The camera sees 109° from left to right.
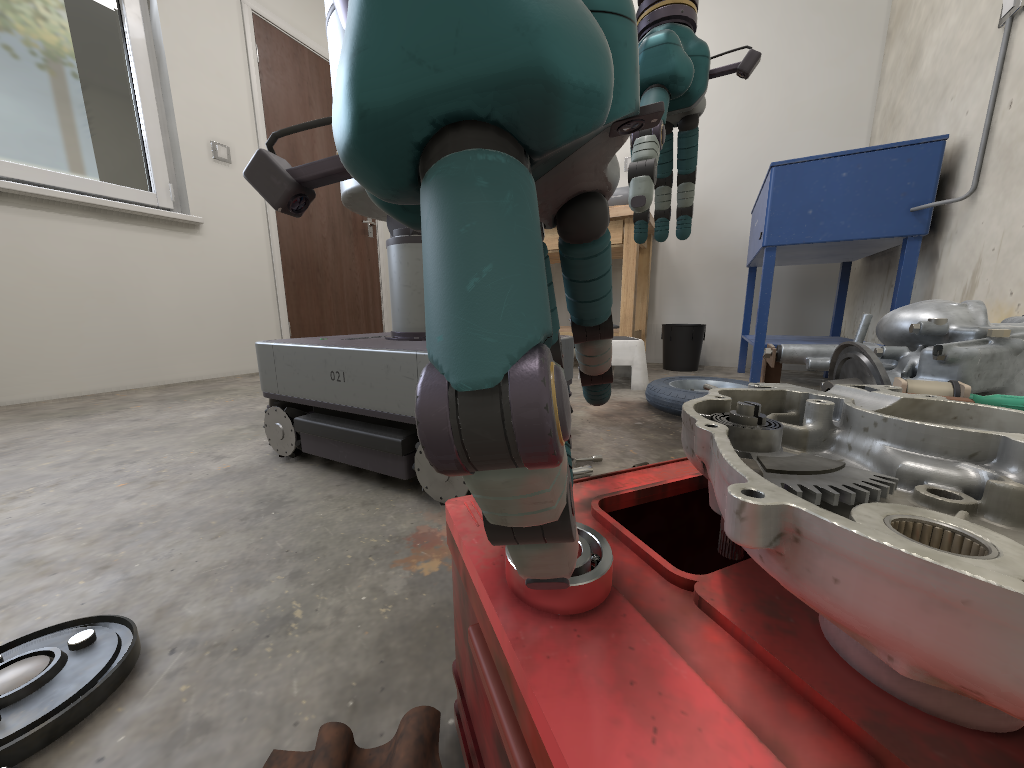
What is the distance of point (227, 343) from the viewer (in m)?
2.072

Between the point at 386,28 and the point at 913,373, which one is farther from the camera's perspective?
the point at 913,373

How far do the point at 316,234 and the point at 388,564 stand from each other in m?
2.604

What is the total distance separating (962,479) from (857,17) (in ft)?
9.459

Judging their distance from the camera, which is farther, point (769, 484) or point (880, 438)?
point (880, 438)

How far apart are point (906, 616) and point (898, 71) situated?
263.4 cm

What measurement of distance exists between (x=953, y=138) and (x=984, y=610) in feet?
6.234

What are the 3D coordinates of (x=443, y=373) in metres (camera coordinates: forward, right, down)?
(0.095, -0.018, -0.003)

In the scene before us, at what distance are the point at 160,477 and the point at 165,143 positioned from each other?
6.578 ft

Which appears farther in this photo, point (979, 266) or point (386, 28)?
point (979, 266)

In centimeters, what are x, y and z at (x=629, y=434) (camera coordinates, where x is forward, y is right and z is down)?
(104.5, 33.3, 14.3)

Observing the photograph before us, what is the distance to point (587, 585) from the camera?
0.171 meters

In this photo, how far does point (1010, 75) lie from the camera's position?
966mm

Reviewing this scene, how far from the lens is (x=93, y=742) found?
29.8cm

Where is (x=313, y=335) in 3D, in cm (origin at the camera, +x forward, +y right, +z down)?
(252.1, -135.8, -33.2)

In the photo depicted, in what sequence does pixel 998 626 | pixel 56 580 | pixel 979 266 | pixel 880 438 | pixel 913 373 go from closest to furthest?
pixel 998 626
pixel 880 438
pixel 913 373
pixel 56 580
pixel 979 266

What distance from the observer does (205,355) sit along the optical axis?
198.6cm

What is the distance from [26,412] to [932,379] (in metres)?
2.391

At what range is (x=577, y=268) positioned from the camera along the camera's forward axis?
0.717 ft

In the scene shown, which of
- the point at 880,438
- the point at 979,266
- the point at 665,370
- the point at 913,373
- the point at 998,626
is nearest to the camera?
the point at 998,626

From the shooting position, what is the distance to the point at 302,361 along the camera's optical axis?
76.7cm

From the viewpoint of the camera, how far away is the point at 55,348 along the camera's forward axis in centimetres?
152.7

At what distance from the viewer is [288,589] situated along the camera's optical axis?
18.21 inches
